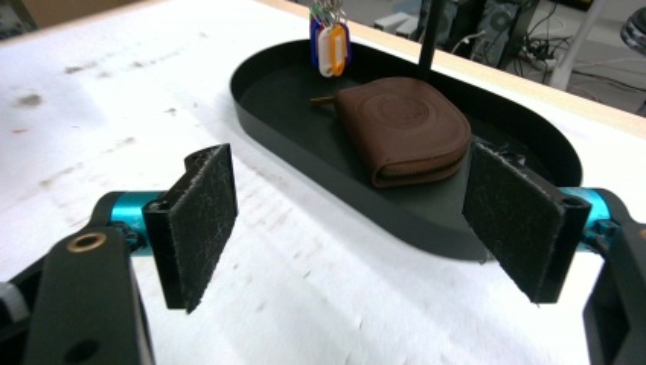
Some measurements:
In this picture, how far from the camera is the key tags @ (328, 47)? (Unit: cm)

31.5

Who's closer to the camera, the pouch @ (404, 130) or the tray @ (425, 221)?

tray

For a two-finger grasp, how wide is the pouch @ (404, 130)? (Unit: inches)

3.4

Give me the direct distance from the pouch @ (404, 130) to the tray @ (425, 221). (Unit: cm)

8.4

